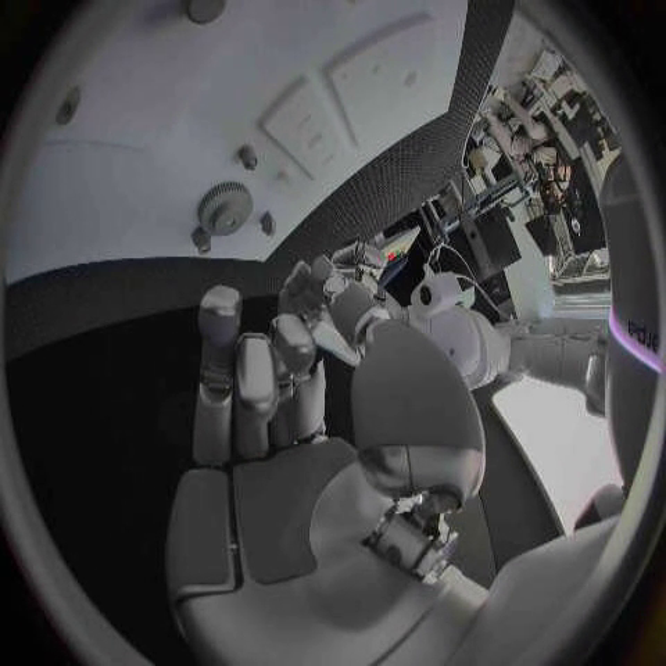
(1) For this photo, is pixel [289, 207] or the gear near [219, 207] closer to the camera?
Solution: gear near [219, 207]
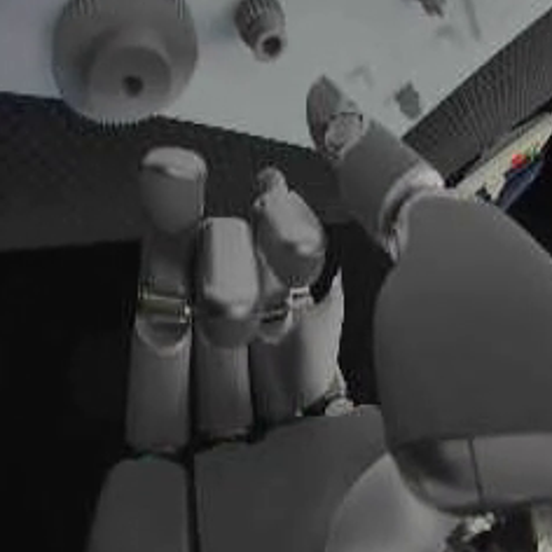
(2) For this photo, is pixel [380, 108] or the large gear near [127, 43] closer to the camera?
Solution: large gear near [127, 43]
